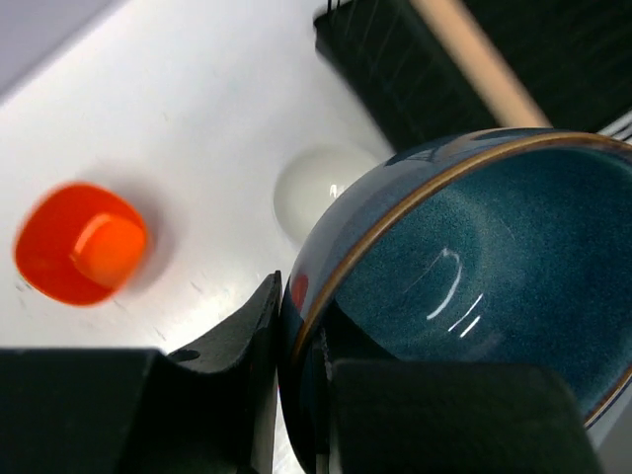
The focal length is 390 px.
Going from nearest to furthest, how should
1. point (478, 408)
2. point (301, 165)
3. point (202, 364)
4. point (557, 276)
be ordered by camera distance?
point (478, 408) < point (202, 364) < point (557, 276) < point (301, 165)

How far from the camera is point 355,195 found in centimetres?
11.6

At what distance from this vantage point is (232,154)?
0.47 m

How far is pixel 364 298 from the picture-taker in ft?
0.56

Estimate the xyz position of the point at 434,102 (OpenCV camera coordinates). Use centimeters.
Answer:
(14.5, -16.5, 46.4)

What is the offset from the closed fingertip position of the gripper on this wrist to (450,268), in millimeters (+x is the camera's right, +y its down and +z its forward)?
(68, -5, 27)

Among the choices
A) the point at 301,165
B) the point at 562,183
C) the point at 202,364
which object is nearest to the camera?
the point at 202,364

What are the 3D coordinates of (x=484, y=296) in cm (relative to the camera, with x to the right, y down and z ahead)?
(7.9, 2.7, 17.9)

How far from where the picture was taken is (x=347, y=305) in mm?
168

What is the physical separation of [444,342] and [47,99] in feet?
1.68

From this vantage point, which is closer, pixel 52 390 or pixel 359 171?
pixel 52 390

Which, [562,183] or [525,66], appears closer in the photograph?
[562,183]

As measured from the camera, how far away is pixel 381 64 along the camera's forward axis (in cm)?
45.4

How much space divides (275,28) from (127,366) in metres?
0.54

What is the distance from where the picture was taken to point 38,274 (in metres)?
0.37

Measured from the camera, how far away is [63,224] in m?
0.40

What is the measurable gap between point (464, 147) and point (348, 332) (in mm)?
58

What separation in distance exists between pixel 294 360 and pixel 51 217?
1.291 feet

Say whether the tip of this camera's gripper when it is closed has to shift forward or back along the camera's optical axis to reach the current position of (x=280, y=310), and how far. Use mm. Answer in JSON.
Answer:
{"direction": "back", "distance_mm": 31}

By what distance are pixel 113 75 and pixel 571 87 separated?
0.57 m

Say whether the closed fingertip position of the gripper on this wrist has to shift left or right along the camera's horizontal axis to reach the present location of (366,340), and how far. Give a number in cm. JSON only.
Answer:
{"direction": "right", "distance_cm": 1.8}

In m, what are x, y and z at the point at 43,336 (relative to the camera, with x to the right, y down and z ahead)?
(-0.297, 0.106, 0.420)

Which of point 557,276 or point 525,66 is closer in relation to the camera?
point 557,276

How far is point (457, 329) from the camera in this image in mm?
182

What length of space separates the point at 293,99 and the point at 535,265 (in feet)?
1.26

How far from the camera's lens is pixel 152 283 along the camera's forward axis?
0.44 metres

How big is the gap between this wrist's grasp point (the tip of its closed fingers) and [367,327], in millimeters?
46
